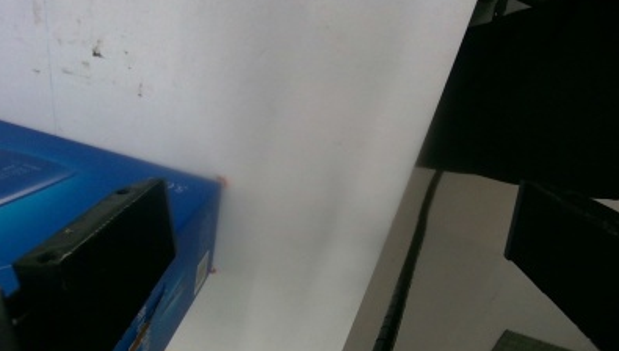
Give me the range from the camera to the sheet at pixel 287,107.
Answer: Estimated at 257 mm.
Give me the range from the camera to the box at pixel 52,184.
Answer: Estimated at 223 mm.
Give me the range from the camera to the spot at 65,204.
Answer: Estimated at 207 mm.
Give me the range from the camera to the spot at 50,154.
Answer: Estimated at 257 mm.
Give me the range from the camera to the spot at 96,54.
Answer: Estimated at 259 mm.
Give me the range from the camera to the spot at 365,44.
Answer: Estimated at 234 mm.
